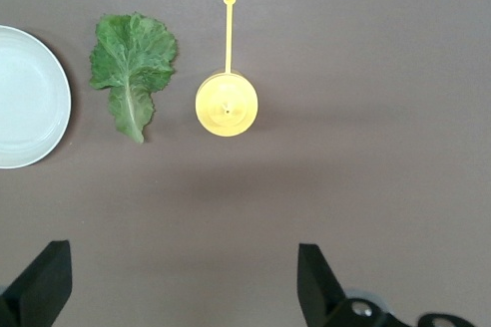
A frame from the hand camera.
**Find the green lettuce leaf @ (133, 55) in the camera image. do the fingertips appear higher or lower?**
lower

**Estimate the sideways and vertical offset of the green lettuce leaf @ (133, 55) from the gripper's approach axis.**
9.4 centimeters to the left and 9.4 centimeters up

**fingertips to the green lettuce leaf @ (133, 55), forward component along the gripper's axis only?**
37.0 centimeters

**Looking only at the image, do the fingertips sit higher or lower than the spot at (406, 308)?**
higher

